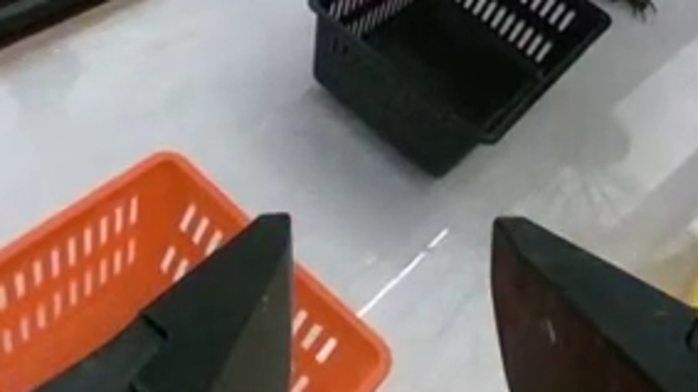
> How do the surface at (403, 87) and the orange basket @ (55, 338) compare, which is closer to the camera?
The orange basket @ (55, 338)
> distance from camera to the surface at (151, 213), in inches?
~11.7in
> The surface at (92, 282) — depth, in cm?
~29.7cm
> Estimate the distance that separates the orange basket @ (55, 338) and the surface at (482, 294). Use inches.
~7.3in
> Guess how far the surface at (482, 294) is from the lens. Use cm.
~37.3cm
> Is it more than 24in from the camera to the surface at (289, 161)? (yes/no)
No
